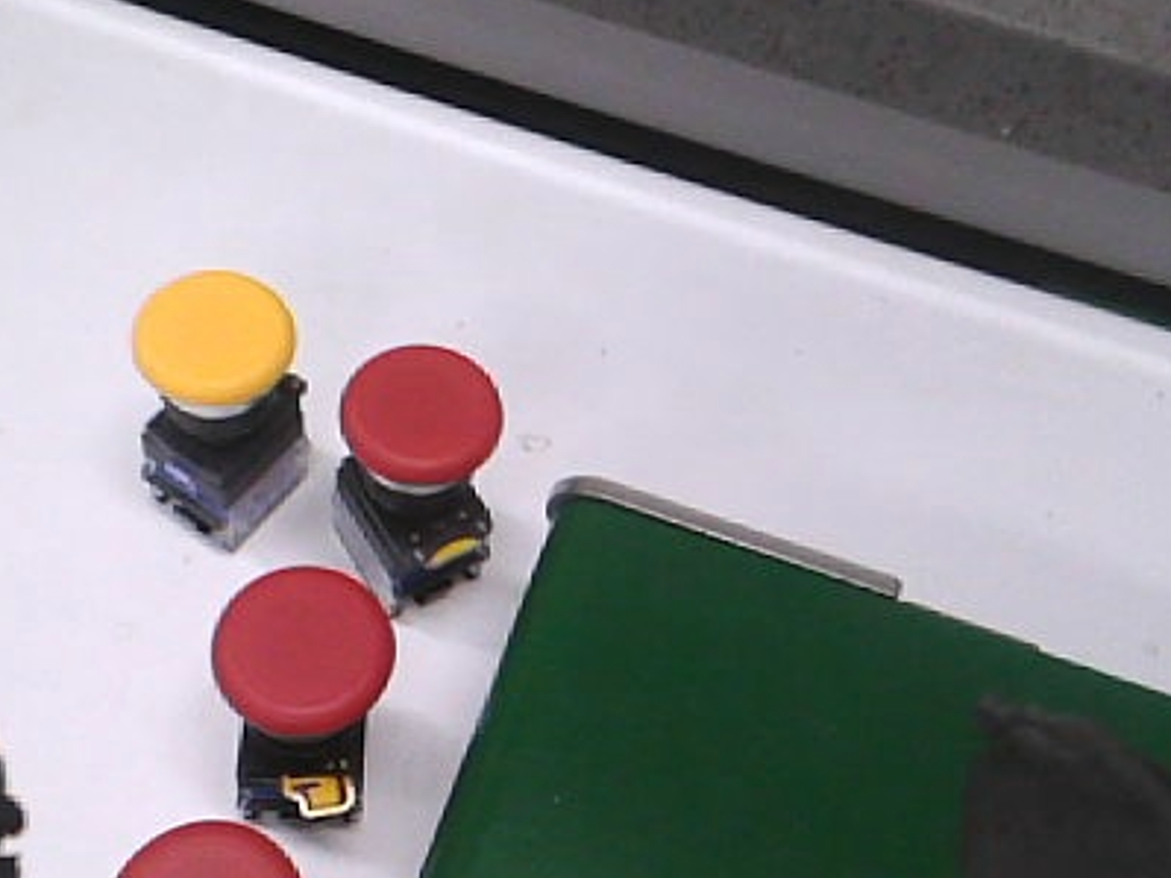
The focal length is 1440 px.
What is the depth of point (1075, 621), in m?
0.40
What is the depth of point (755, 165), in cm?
46.8
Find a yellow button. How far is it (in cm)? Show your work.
Location: (212, 339)
Edges: (133, 337), (294, 337)
Size in the image = 294 - 133 = 161 px
Physical size ≈ 3.7 cm
Distance = focal length × physical size / size in the image = 1440 × 3.7 / 161 = 33.1 cm
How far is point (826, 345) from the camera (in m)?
0.44
